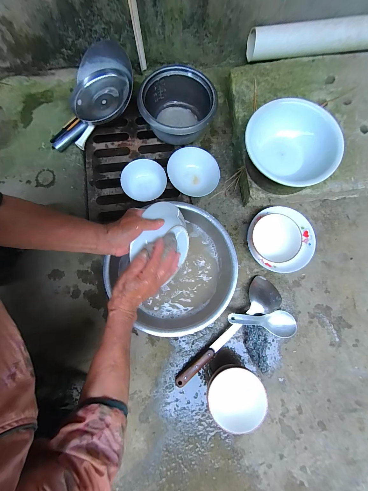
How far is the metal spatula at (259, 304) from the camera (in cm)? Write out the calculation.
Edges: (266, 279), (180, 387)
Physical span ≈ 36.4 cm
Apparent span = √((266 − 180)² + (387 − 279)²) = 138 px
Focal length ≈ 200 px
Depth = focal length × physical span ÷ apparent span = 200 × 36.4 ÷ 138 = 52.8 cm
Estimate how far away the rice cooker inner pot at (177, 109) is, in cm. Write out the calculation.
Edges: (176, 64), (176, 145)
Physical span ≈ 24.4 cm
Apparent span = 145 − 64 = 81 px
Depth = focal length × physical span ÷ apparent span = 200 × 24.4 ÷ 81 = 60.2 cm
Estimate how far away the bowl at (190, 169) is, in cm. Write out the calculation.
Edges: (166, 171), (220, 171)
Physical span ≈ 15.8 cm
Apparent span = 220 − 166 = 54 px
Depth = focal length × physical span ÷ apparent span = 200 × 15.8 ÷ 54 = 58.5 cm
